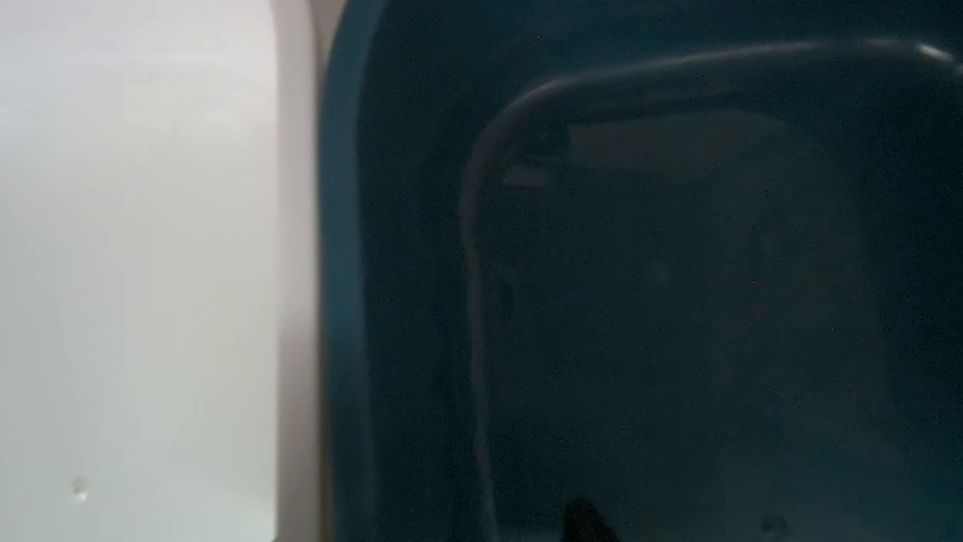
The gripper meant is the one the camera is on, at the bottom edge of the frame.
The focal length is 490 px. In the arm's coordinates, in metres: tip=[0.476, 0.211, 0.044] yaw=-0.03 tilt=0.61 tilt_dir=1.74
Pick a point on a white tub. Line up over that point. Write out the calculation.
White tub: at (16, 269)
Going straight down, the gripper lands at: (455, 479)
Error right in the picture ≈ -0.106 m
Error up in the picture ≈ 0.048 m
Picture right, in the arm's axes = (cos(yaw), sin(yaw)) = (cos(-0.03), sin(-0.03)) = (1.000, -0.030)
Picture up, in the arm's axes = (-sin(yaw), cos(yaw)) = (0.030, 1.000)
Move = error right · picture right + error up · picture up = -0.106 · (1.000, -0.030) + 0.048 · (0.030, 1.000) = (-0.105, 0.051) m
Target = tip + move = (0.476, 0.211) + (-0.105, 0.051) = (0.371, 0.262) m
Distance to move = √((-0.105)² + 0.051²) = 0.117 m
Lined up before moving (within 0.02 m)? 0.117 ≥ 0.02, so no
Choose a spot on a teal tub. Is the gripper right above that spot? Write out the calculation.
Teal tub: at (730, 308)
Going straight down, the gripper lands at: (455, 479)
Error right in the picture ≈ 0.068 m
Error up in the picture ≈ 0.039 m
Picture right, in the arm's axes = (cos(yaw), sin(yaw)) = (cos(-0.03), sin(-0.03)) = (1.000, -0.030)
Picture up, in the arm's axes = (-sin(yaw), cos(yaw)) = (0.030, 1.000)
Move = error right · picture right + error up · picture up = 0.068 · (1.000, -0.030) + 0.039 · (0.030, 1.000) = (0.069, 0.037) m
Target = tip + move = (0.476, 0.211) + (0.069, 0.037) = (0.545, 0.248) m
Distance to move = √(0.069² + 0.037²) = 0.078 m
Lined up (within 0.02 m)? 0.078 ≥ 0.02, so no
